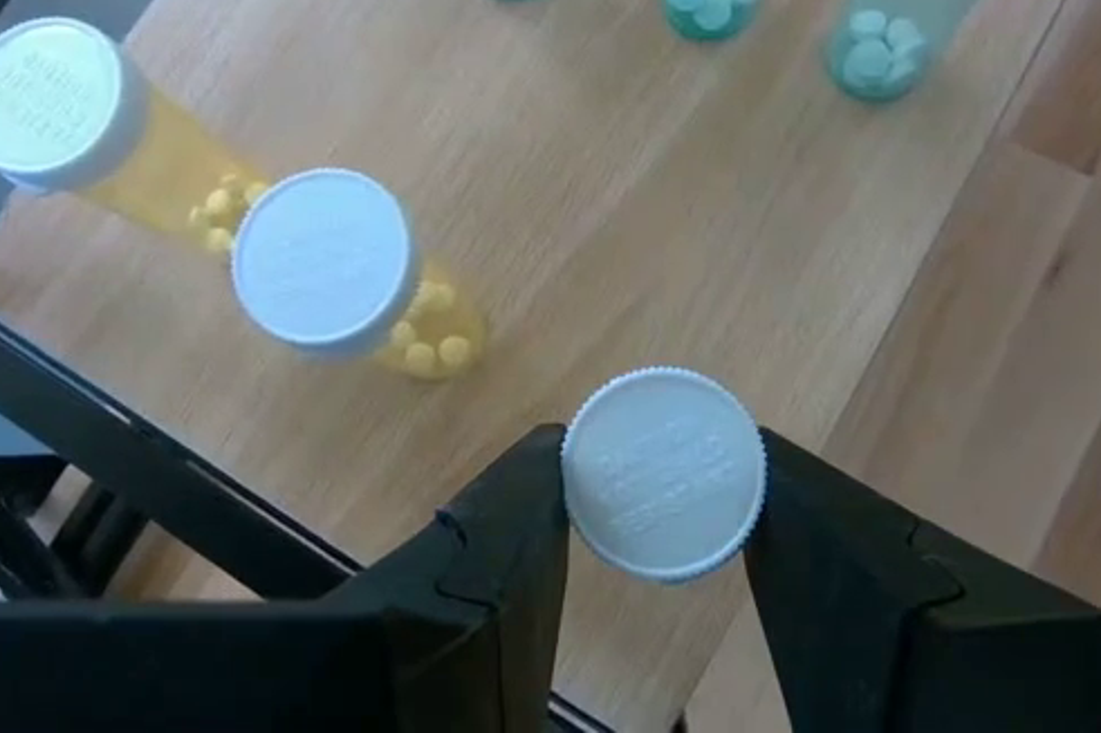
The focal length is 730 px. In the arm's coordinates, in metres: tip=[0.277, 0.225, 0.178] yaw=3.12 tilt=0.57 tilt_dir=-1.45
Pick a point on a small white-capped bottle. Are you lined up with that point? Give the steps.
Small white-capped bottle: at (660, 471)
Spot straight below the gripper: (666, 462)
Gap right in the picture ≈ -0.001 m
Gap up in the picture ≈ -0.002 m
Picture right, in the arm's axes = (cos(yaw), sin(yaw)) = (cos(3.12), sin(3.12)) = (-1.000, 0.022)
Picture up, in the arm's axes = (-sin(yaw), cos(yaw)) = (-0.022, -1.000)
Move = gap right × picture right + gap up × picture up = -0.001 × (-1.000, 0.022) + (-0.002) × (-0.022, -1.000) = (0.001, 0.002) m
Goal = tip + move = (0.277, 0.225) + (0.001, 0.002) = (0.278, 0.227) m
Length of the move = √(0.001² + 0.002²) = 0.002 m
Lined up (within 0.02 m)? 0.002 < 0.02, so yes
